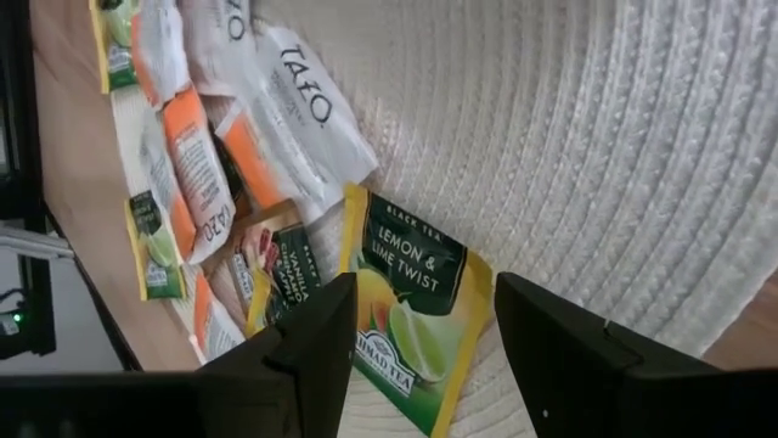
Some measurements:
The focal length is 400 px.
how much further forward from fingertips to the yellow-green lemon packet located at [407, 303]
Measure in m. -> 0.020 meters or so.
